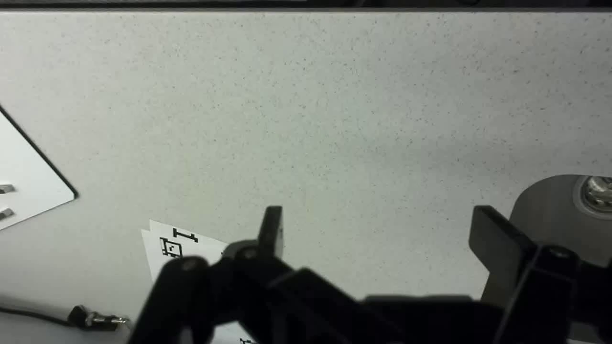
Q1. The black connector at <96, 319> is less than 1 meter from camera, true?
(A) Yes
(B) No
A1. A

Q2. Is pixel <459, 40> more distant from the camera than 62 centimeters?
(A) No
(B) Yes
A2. A

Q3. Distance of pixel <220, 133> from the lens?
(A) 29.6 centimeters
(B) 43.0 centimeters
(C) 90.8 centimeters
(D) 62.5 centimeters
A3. B

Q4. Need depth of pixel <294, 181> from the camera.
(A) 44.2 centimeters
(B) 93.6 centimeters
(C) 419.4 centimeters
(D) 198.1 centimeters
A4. A

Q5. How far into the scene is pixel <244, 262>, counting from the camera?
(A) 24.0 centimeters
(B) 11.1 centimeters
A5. B

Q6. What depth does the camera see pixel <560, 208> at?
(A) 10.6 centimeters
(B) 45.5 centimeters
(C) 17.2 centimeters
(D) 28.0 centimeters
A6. B

